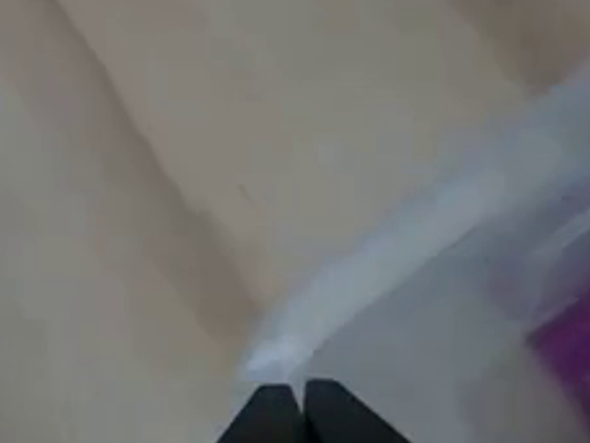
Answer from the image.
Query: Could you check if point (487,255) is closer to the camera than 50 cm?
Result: Yes.
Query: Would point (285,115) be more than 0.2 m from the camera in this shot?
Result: Yes.
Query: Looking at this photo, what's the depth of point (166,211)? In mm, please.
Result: Approximately 300 mm.
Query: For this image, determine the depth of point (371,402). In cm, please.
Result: Maybe 27.0 cm.
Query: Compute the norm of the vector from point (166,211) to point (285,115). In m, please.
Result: 0.054 m
